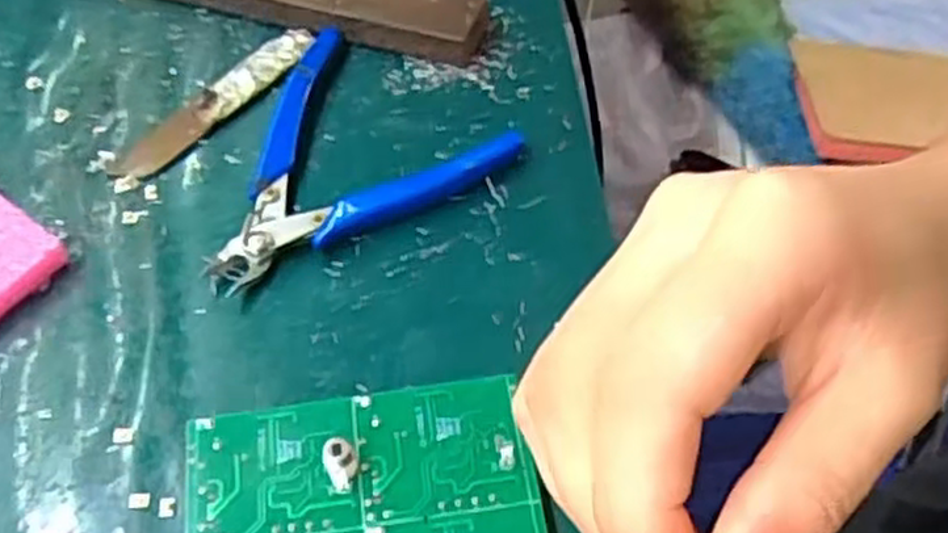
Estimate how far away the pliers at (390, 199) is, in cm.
37.8
